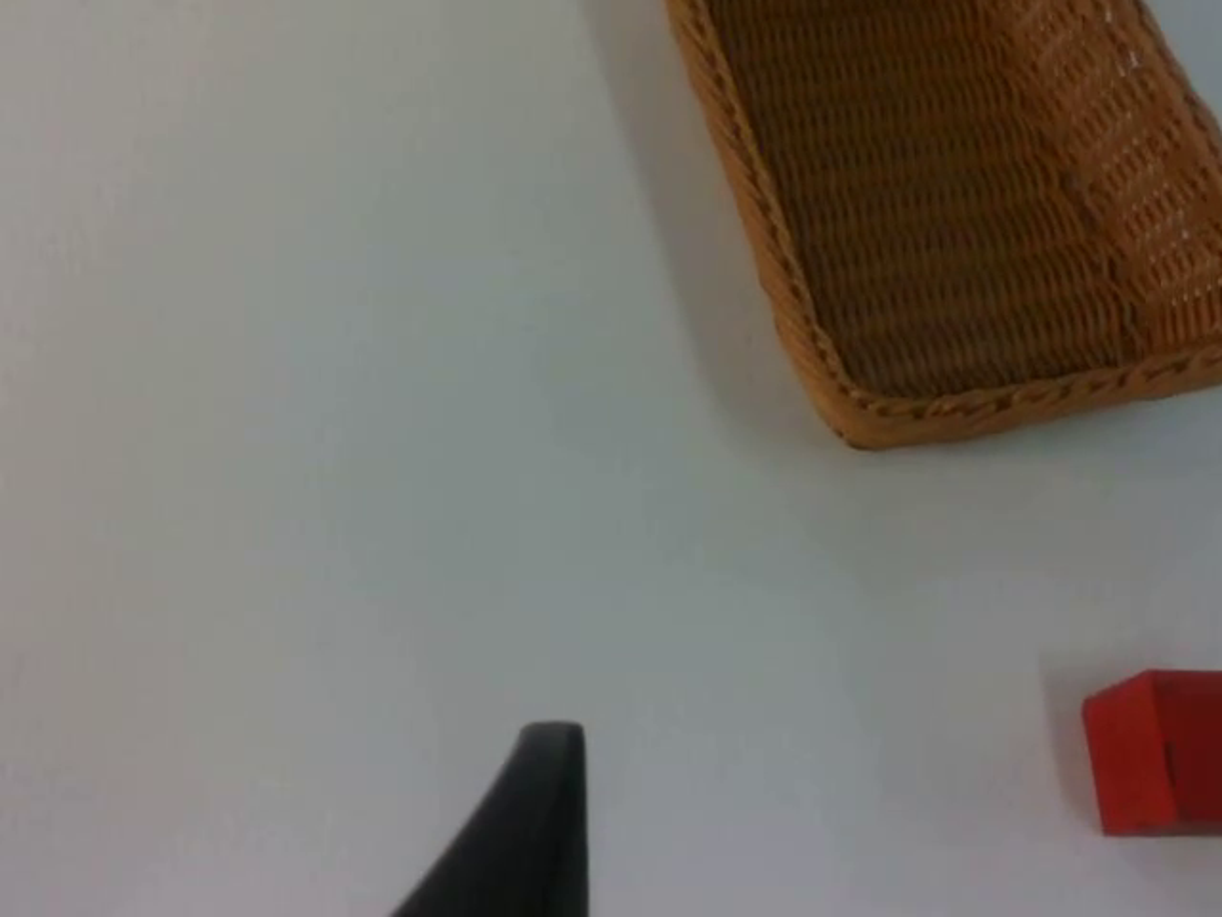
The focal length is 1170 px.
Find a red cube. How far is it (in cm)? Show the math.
Pixel: (1156, 749)
Edges: (1151, 671), (1151, 833)
Size in the image = 833 - 671 = 162 px
Physical size ≈ 5.2 cm
Depth = focal length × physical size / size in the image = 1170 × 5.2 / 162 = 37.6 cm
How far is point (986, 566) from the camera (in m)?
0.447
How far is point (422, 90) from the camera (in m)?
0.509
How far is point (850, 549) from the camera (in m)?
0.444
